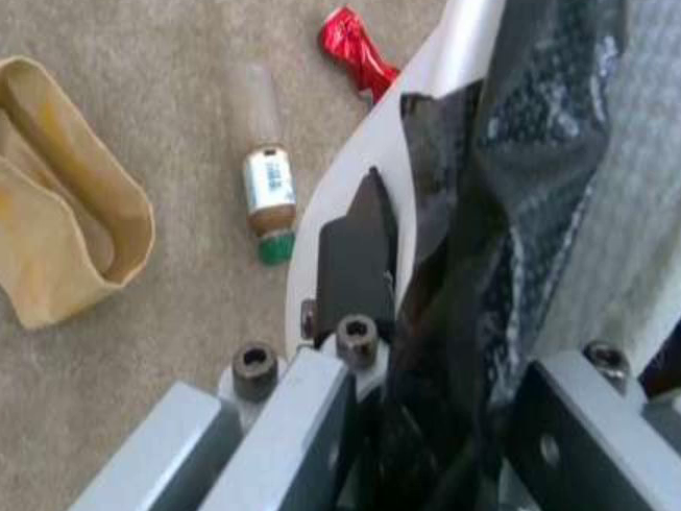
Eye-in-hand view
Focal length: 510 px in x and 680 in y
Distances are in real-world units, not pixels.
Prompt: Between the spot at column 192, row 367 and the spot at column 299, row 125, what's the distance?
Response: They're about 265 mm apart.

Prompt: What's the range from the camera to the spot at column 299, row 125?
Response: Approximately 644 mm.

Prompt: Find the depth of the spot at column 81, row 5.
Response: Somewhere near 507 mm.

Prompt: Checking: how far is the spot at column 119, row 242 from my camera right now?
Response: Roughly 458 mm.

Prompt: Does the spot at column 192, row 367 sit beyond the 200 mm mark from the camera? (yes/no)
Response: Yes

Prompt: Let me know the depth of the spot at column 256, row 87.
Response: Roughly 582 mm.

